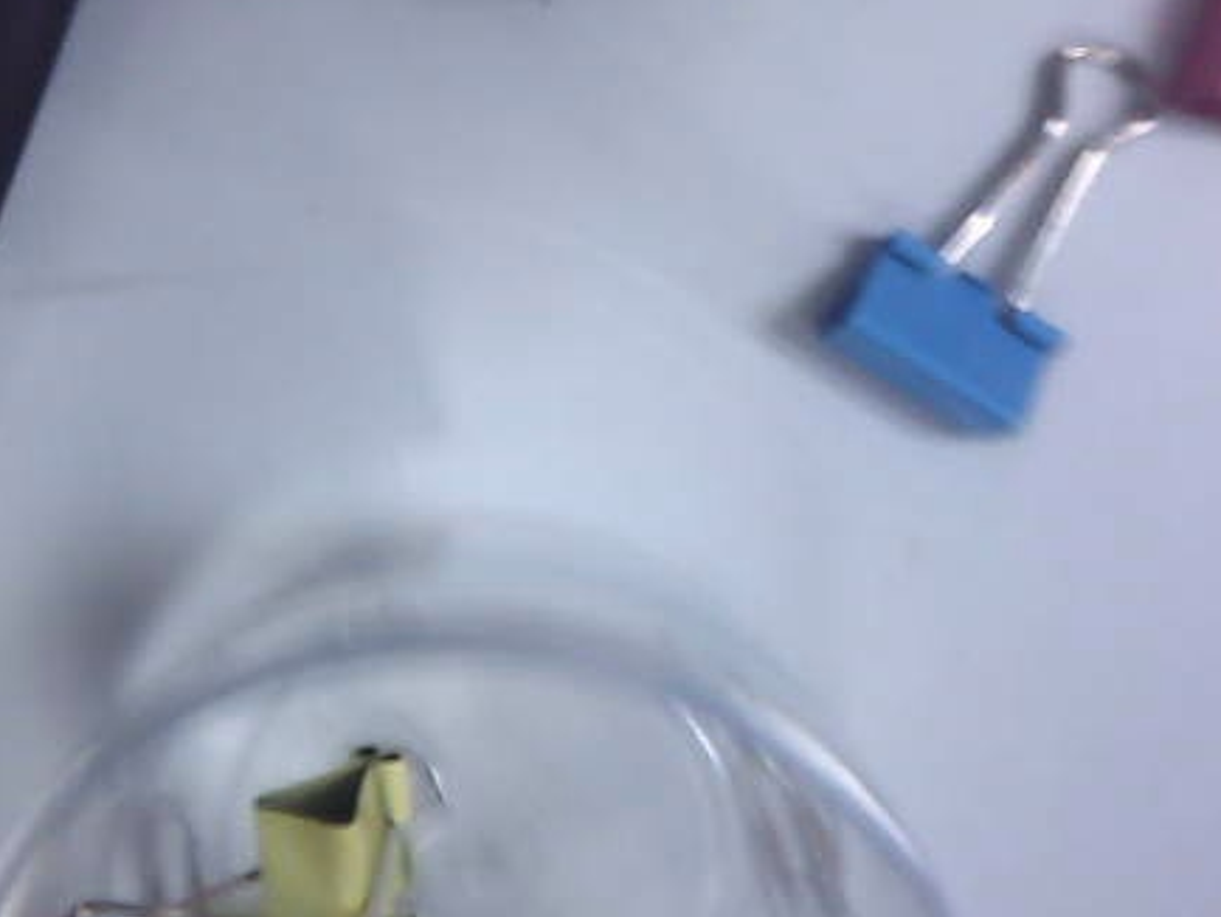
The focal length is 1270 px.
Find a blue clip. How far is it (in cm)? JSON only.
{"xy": [960, 344], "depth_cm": 15.7}
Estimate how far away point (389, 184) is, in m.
0.166
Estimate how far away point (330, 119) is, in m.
0.165
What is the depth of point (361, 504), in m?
0.172
